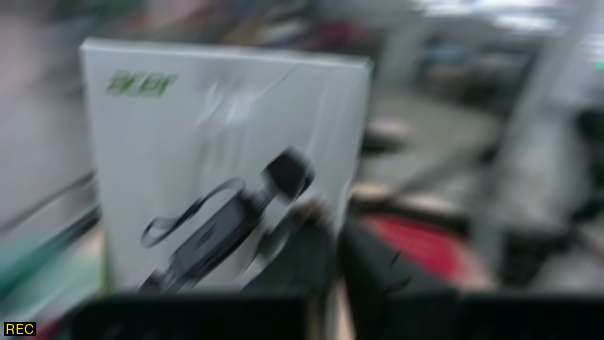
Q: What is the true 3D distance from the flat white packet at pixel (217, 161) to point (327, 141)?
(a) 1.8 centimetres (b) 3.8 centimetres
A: b
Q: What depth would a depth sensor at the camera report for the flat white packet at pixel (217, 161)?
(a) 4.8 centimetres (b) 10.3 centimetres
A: b
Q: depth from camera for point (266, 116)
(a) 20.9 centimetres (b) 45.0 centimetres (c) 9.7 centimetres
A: c
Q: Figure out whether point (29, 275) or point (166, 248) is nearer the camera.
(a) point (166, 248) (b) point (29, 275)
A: a
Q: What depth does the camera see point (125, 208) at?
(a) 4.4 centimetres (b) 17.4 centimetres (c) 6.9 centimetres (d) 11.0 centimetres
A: d
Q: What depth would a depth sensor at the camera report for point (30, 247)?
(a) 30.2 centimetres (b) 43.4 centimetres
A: b
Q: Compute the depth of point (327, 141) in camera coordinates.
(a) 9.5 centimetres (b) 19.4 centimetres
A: a
